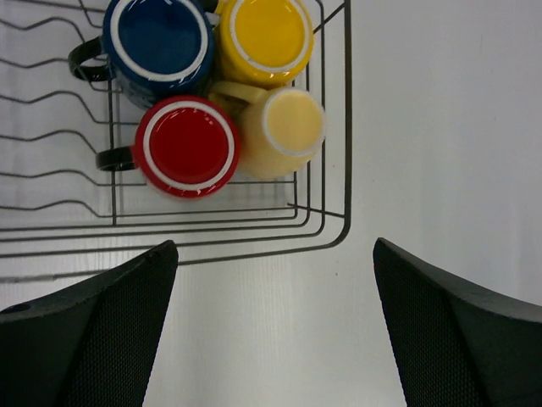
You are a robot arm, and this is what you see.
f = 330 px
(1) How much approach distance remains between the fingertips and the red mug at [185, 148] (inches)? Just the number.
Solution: 4.6
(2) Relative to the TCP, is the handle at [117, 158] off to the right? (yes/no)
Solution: no
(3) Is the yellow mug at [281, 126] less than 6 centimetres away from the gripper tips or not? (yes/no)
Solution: no
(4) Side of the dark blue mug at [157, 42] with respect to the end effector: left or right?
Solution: left
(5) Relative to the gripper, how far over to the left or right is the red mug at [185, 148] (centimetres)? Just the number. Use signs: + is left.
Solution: 6.9
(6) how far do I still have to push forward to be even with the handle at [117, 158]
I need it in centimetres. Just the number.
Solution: 11.2
